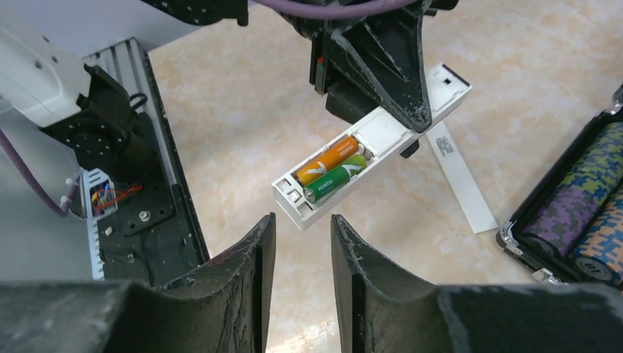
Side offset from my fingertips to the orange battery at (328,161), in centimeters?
Right 1.3 cm.
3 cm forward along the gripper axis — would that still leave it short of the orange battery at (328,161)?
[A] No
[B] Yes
B
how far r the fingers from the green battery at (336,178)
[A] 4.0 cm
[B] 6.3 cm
A
